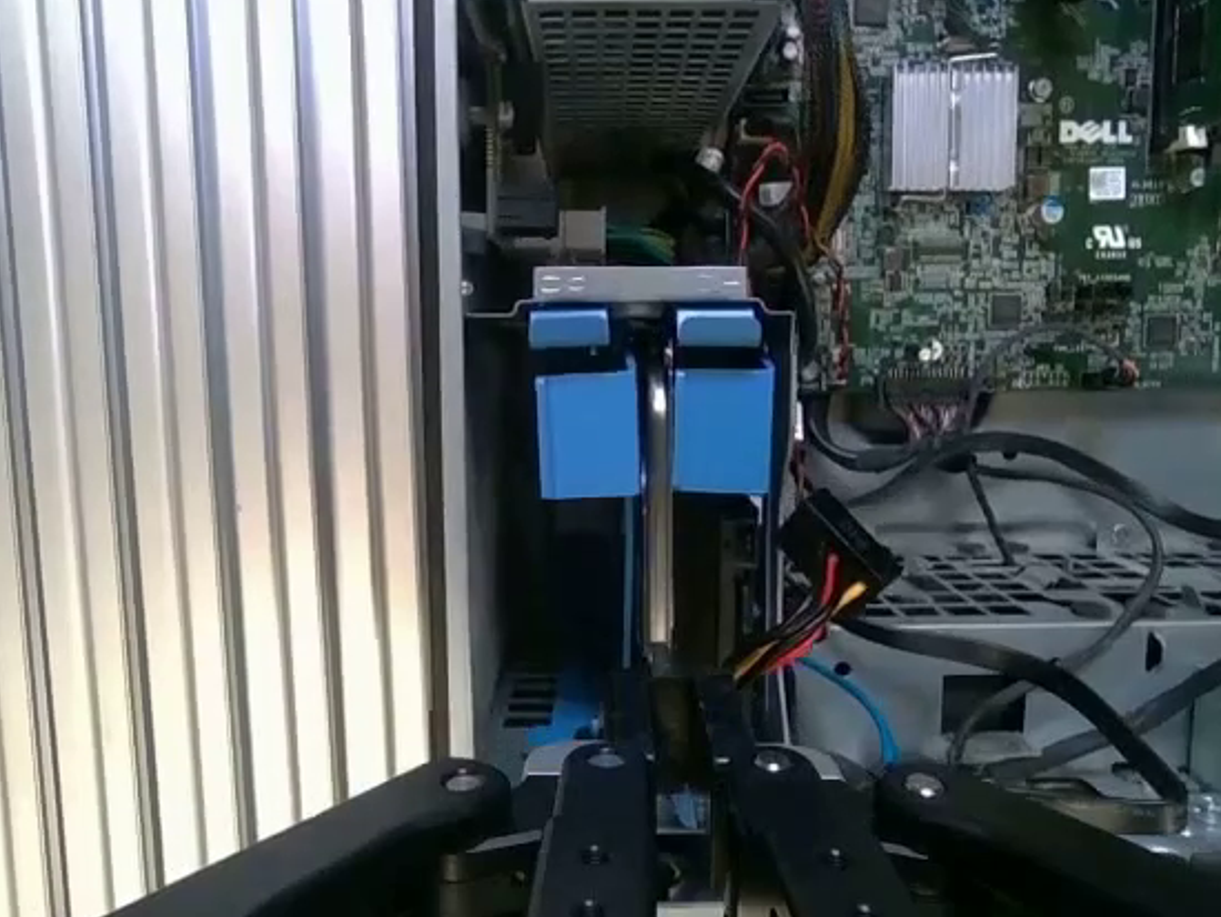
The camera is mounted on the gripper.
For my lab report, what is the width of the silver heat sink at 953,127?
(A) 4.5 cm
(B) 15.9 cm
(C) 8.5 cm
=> A
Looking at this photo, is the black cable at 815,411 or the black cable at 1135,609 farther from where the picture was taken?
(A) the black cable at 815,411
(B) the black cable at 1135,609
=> A
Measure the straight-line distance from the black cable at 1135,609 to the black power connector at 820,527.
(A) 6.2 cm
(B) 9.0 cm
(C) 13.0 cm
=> C
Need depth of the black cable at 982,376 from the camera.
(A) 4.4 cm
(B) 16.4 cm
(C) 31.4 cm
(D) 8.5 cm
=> C
